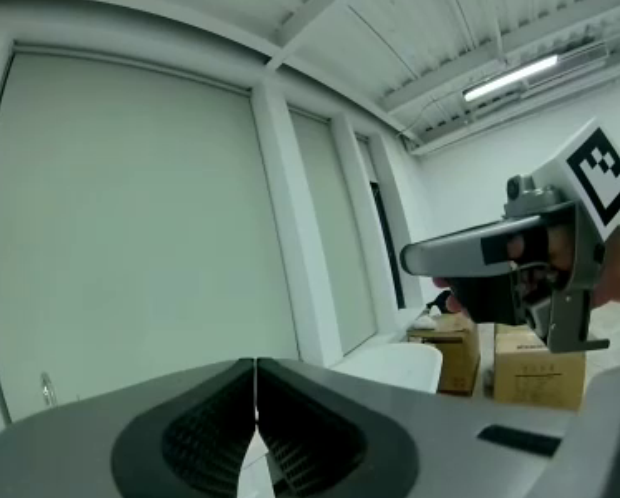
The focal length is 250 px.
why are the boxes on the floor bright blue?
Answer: They aren't, they're brown cardboard.
Which is further off, pixel (x=208, y=138) or the pale wall panel @ (x=131, y=236)? Tell me briefly.
Answer: Pixel (x=208, y=138).
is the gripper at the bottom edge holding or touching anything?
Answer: No, its dark jaws don't appear to be holding anything.
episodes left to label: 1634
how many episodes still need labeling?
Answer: 1634 episodes
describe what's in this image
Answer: A wide-angle view from a gripper in a white room with large pale panels along one wall, cardboard boxes on the floor, and a hand holding another device with a black and white marker on it.
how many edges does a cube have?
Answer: 12 edges
